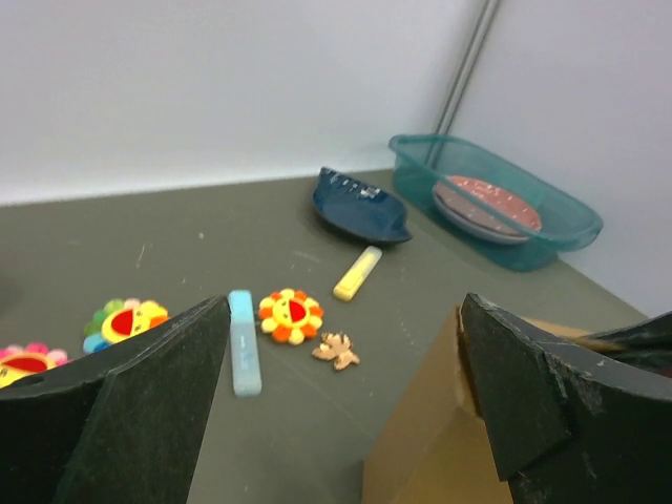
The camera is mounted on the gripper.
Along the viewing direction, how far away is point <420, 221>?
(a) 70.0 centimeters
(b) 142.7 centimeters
a
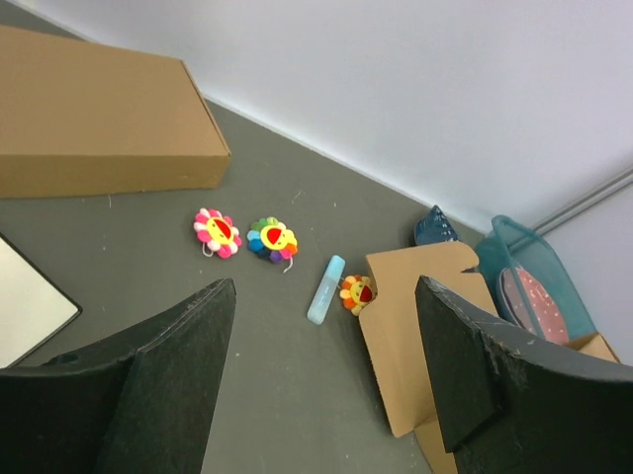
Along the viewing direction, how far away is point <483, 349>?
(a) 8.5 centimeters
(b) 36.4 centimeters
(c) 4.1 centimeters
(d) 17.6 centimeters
a
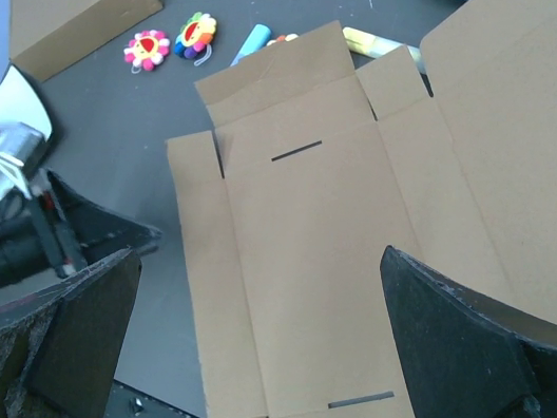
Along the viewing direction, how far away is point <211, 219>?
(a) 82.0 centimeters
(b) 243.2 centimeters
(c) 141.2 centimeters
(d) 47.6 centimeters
d
